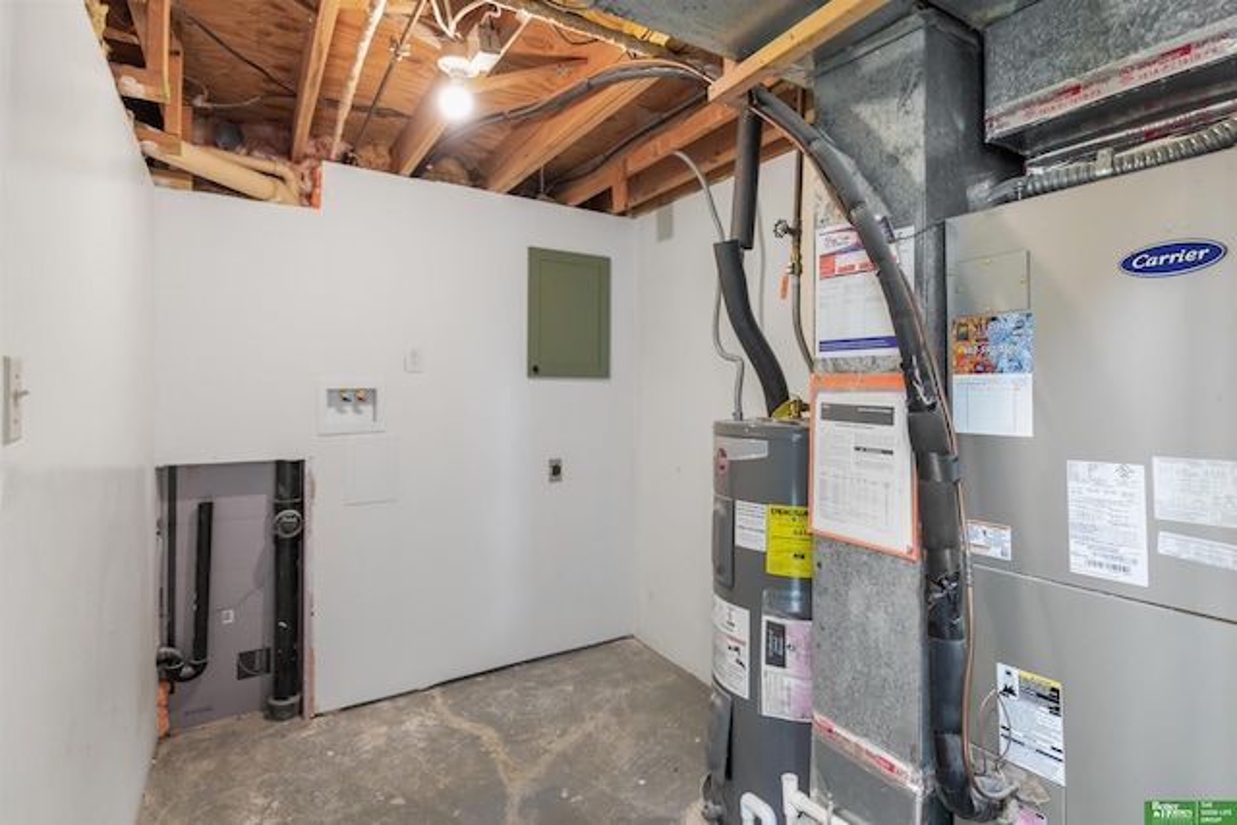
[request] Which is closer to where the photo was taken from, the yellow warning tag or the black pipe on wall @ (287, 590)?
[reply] The yellow warning tag, by the look of it.
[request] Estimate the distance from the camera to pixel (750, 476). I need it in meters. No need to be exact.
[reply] It's about 2.1 metres away.
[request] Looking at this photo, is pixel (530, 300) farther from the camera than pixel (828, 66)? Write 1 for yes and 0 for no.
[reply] 1
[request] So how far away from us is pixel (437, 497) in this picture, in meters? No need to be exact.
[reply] Close to 3.1 metres.
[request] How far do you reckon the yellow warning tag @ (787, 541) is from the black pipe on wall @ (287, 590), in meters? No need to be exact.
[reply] 2.1 metres
